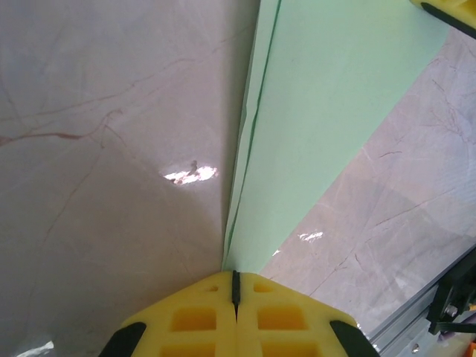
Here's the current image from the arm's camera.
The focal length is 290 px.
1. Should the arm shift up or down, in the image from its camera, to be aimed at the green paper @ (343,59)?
up
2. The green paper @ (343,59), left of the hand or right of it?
right
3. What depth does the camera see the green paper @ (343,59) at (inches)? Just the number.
3.5
